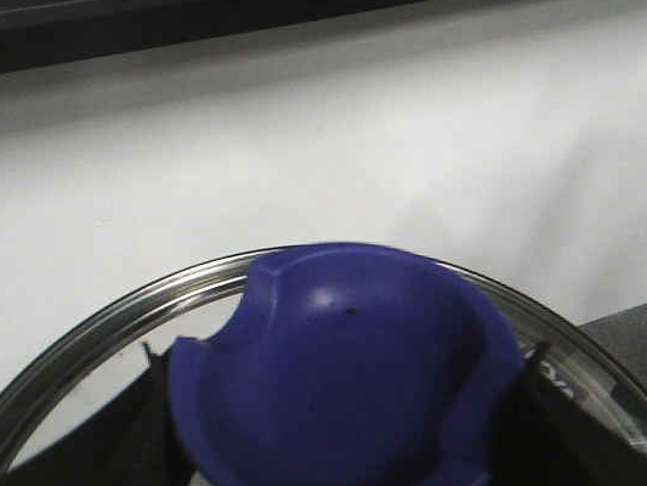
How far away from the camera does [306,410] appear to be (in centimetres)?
10.4

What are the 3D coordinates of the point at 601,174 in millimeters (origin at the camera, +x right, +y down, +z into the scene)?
(203, -50, 431)

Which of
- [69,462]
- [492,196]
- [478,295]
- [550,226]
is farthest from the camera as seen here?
[550,226]

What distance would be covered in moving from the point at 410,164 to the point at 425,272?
26.9cm

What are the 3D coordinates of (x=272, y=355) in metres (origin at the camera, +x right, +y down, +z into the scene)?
(-0.009, 0.020, 0.110)

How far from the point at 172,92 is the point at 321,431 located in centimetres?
25.0

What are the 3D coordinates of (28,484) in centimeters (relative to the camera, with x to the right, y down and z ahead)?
(-3.2, 2.6, 6.8)

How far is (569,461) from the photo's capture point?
0.08 meters

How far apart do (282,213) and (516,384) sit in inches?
11.15

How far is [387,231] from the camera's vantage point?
0.40m

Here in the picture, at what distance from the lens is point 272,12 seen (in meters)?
0.24

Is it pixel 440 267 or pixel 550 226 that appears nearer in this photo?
pixel 440 267

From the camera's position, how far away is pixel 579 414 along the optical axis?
8.4cm

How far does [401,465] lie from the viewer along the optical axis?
97 mm

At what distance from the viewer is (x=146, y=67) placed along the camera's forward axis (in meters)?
0.30

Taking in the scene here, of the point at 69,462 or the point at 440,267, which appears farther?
the point at 440,267

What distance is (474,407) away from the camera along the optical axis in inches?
3.84

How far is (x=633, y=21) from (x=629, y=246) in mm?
185

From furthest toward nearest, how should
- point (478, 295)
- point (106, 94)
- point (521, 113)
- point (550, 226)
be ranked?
point (550, 226), point (521, 113), point (106, 94), point (478, 295)

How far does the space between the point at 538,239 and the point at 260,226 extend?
0.706 ft

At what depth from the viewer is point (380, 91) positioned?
0.35 m

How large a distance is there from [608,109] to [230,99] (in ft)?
0.85
